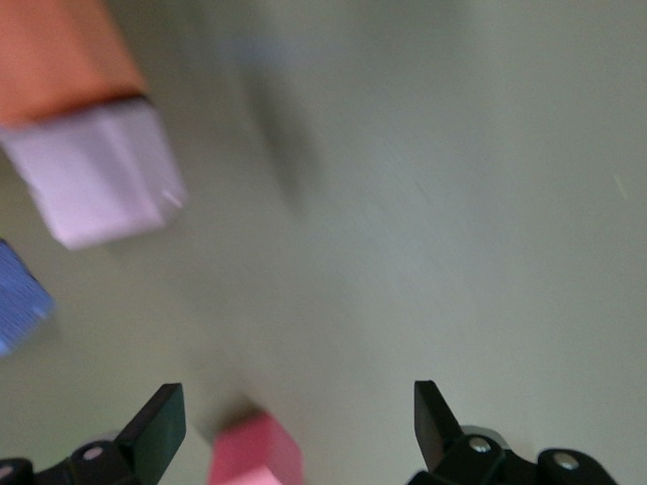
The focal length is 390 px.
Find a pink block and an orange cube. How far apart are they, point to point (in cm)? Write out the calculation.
Pink block: at (255, 454), depth ~ 31.8 cm
Orange cube: at (66, 61), depth ~ 18.6 cm
Difference across the image ~ 26.8 cm
Depth difference = 31.8 - 18.6 = 13.2 cm
Total distance = sqrt(difference across the image**2 + depth difference**2) = sqrt(26.8**2 + 13.2**2) = 29.9 cm
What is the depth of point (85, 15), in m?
0.208
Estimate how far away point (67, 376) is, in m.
0.329
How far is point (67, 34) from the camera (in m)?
0.183
